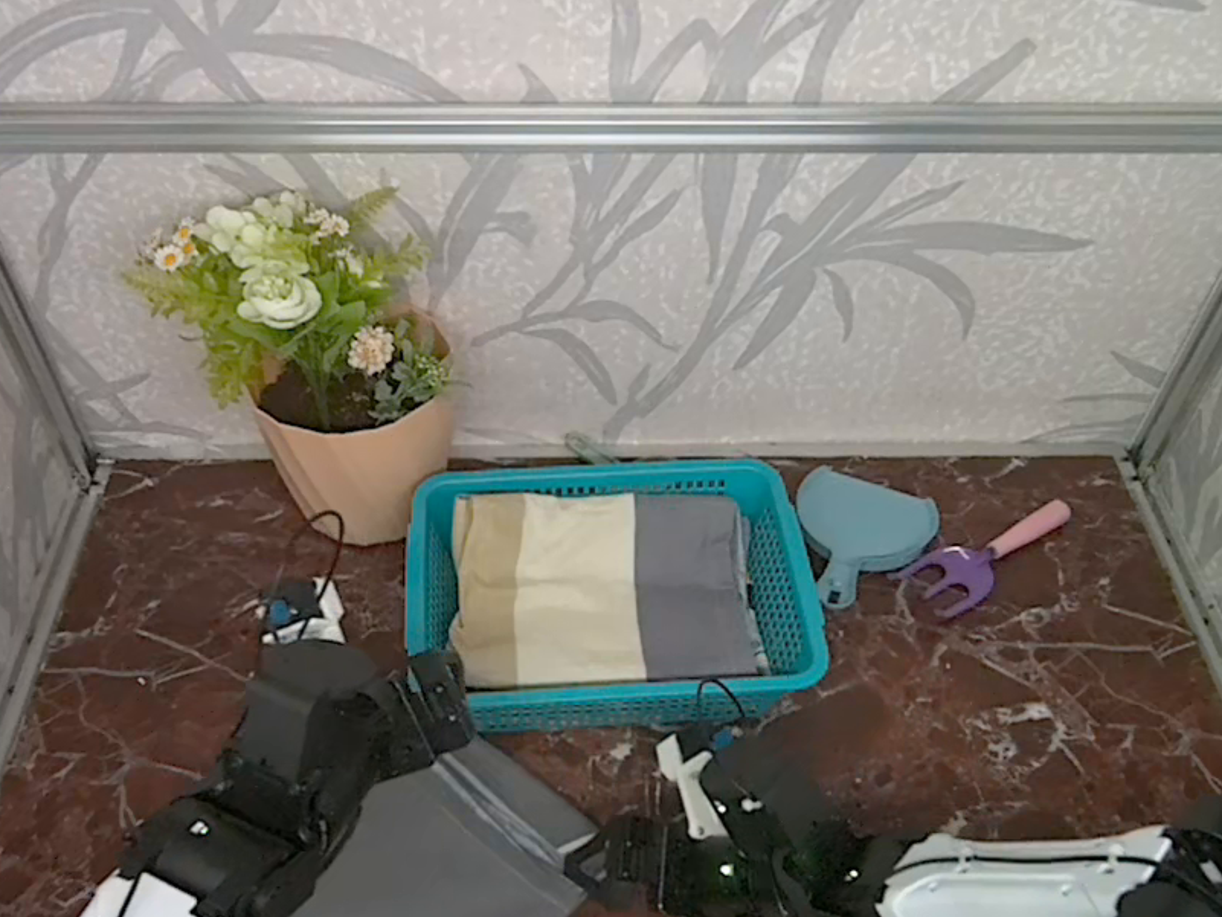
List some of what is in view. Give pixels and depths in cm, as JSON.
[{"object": "pink handled brush", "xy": [1051, 514], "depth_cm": 116.7}]
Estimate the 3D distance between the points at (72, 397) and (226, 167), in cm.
34.8
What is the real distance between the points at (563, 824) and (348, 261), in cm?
51.0
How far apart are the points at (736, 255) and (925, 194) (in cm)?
18.1
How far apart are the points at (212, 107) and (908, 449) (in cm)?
79.3
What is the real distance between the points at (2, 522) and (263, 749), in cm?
68.4
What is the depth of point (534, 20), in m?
0.917
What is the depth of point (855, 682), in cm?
105.0
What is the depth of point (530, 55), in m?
0.940
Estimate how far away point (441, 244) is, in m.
1.082
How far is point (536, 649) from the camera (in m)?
0.987
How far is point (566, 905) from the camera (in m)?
0.899
